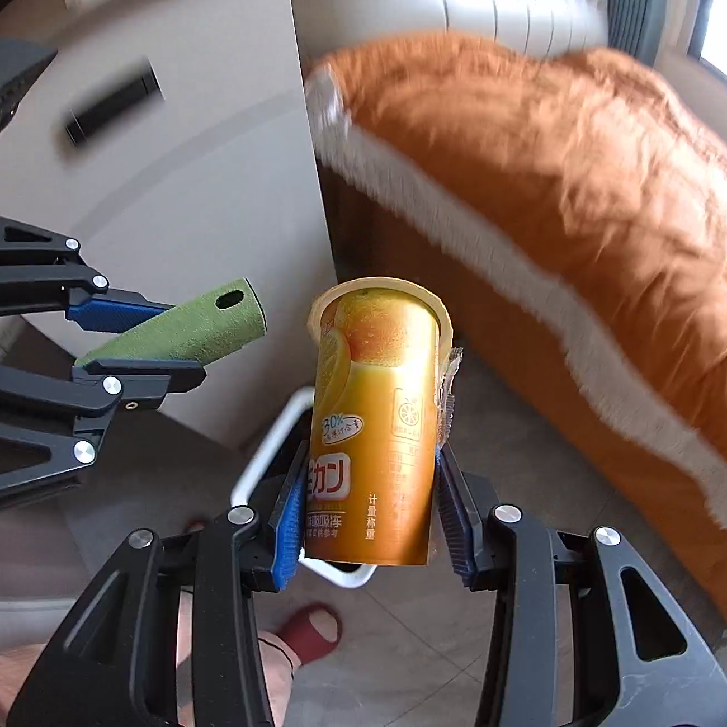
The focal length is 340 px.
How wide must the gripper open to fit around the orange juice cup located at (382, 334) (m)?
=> The orange juice cup located at (382, 334): about 0.038 meters.
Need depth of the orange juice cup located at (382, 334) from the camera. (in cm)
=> Looks like 10.7 centimeters.
